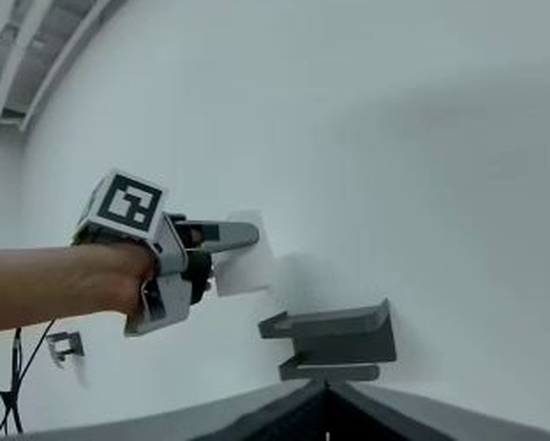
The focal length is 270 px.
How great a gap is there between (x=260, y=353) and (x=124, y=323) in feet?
1.603

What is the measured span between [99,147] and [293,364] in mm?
958

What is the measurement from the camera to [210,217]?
539 millimetres

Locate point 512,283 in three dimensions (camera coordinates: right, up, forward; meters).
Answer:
(0.304, -0.075, 0.255)

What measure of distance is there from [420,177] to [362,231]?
0.378 ft

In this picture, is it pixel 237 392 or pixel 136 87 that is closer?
pixel 237 392

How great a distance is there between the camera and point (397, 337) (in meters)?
0.329

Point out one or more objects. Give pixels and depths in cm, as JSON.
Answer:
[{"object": "roll", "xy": [251, 269], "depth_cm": 33.4}, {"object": "holder", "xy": [332, 330], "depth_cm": 29.5}]

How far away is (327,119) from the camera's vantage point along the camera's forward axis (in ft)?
1.394

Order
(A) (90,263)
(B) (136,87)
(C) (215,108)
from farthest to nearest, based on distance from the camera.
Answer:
(B) (136,87) > (C) (215,108) > (A) (90,263)

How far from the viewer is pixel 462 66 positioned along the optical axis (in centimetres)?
31.5

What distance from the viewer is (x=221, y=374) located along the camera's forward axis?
49.6cm

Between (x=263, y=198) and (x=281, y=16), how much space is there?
40.0cm

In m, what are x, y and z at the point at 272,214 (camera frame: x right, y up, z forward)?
(-0.005, 0.011, 0.461)

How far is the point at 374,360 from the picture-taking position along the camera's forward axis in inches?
13.38

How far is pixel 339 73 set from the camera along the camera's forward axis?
1.385ft

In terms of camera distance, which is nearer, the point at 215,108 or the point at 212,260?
the point at 212,260

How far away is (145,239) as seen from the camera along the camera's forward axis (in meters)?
0.241
